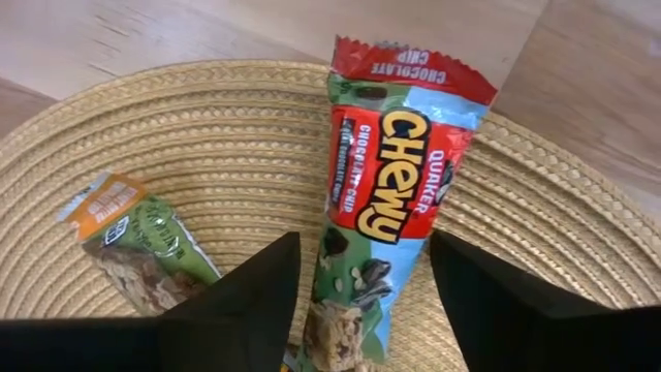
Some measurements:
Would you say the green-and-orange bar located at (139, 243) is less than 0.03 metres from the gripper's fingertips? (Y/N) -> N
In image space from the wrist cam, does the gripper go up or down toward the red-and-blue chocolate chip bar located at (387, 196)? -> up
